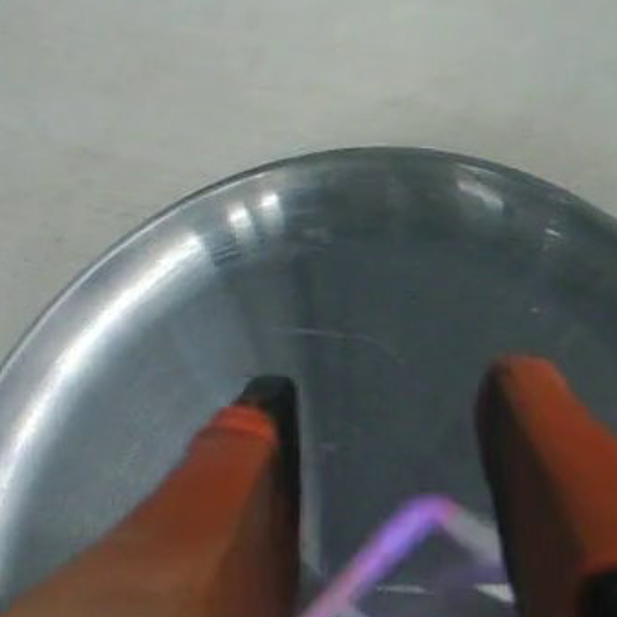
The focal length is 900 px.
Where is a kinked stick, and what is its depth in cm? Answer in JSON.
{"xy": [392, 550], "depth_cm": 26.0}
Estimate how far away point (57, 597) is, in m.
0.068
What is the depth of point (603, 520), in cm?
8.2
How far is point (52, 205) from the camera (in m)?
0.350
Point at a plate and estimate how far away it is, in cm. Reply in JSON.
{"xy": [77, 323], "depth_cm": 29.8}
